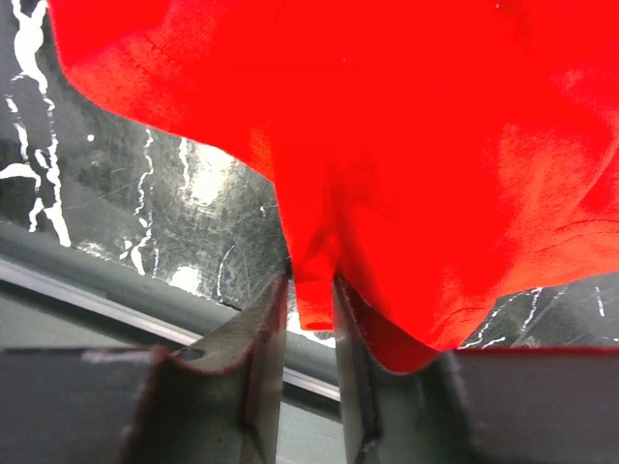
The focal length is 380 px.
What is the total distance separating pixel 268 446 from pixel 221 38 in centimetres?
10.9

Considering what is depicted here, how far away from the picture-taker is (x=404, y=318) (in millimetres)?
142

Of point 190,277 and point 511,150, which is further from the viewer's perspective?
point 190,277

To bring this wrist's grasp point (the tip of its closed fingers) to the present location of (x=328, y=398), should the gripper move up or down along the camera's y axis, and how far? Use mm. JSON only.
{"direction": "down", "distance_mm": 62}

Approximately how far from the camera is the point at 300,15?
3.99 inches

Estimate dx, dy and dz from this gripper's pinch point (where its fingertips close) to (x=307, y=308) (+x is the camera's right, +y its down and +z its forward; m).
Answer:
(-0.001, 0.010, 0.006)

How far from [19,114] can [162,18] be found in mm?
77

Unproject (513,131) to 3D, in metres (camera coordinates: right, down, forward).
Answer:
(0.058, -0.030, 0.109)

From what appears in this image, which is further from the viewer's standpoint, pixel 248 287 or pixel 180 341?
pixel 180 341

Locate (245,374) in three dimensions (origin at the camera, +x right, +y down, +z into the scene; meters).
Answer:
(-0.012, 0.024, 0.064)

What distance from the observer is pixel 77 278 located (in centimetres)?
17.1

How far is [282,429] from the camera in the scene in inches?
7.71

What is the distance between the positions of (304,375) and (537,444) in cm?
16.4

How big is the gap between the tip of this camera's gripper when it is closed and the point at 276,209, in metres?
0.033

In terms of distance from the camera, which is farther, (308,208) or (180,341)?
(180,341)

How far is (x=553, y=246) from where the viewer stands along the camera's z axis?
126 millimetres

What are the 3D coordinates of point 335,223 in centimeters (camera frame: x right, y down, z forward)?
(0.8, -0.4, 13.2)

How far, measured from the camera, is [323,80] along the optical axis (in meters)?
0.111

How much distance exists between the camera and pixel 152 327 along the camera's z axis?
0.591 ft

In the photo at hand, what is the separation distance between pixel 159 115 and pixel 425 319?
0.115 m

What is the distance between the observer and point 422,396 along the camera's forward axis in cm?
4.3

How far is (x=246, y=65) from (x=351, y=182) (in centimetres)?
4.8

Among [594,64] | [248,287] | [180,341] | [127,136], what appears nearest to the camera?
[594,64]

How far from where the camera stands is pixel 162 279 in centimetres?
16.3

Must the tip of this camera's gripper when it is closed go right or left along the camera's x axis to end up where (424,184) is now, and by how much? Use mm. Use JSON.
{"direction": "right", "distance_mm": 37}

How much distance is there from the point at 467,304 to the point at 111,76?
5.52 inches

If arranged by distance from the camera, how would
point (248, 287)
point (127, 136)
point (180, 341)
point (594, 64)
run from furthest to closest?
1. point (180, 341)
2. point (248, 287)
3. point (127, 136)
4. point (594, 64)
